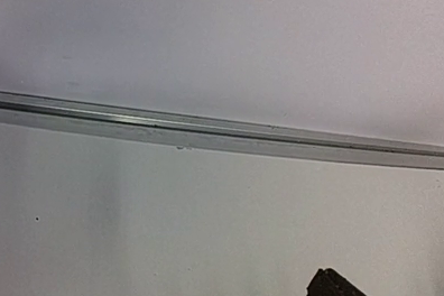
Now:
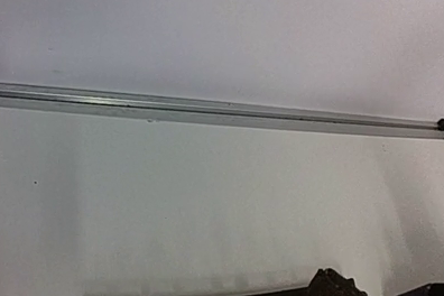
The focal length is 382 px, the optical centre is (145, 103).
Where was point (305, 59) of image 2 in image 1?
[363, 83]
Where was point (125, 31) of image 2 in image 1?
[154, 42]
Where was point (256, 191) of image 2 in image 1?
[296, 236]
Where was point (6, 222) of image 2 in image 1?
[1, 263]
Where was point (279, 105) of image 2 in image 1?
[328, 131]
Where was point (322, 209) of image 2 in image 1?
[367, 257]
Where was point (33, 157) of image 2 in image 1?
[38, 186]
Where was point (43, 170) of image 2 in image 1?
[48, 203]
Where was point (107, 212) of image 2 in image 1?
[120, 258]
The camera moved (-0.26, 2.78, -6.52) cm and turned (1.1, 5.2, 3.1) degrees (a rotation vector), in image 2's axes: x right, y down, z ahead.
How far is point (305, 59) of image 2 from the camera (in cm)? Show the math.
Match in image 1: (363, 83)
Lens distortion: too large to triangulate
Estimated depth ≈ 44.1 cm
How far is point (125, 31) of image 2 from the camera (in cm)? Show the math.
Match in image 1: (154, 42)
Lens distortion: small
Without the rotation = (154, 42) rotated by (-1.1, -5.2, -3.1) degrees = (116, 50)
Shift in y = 50 - 31 = 19 px
Pixels from centre = 50 - 103 = -53 px
Depth = (focal length · move down - pixels from centre · move ahead) / shift = (382 · 2.78 - (-53) · (-6.52)) / 19 = (1061.96 - 345.56) / 19 = 716.4 / 19 = 37.7 cm
